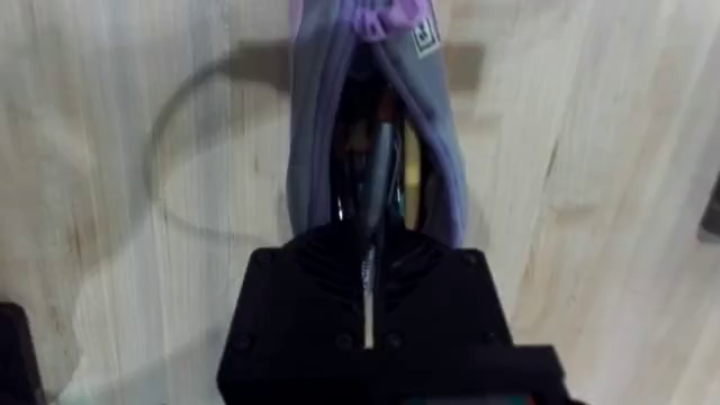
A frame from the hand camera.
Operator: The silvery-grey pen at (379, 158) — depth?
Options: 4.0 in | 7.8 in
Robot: 7.8 in
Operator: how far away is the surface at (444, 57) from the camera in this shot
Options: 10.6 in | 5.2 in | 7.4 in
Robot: 10.6 in
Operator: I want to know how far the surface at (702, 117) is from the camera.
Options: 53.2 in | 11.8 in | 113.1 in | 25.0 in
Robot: 11.8 in
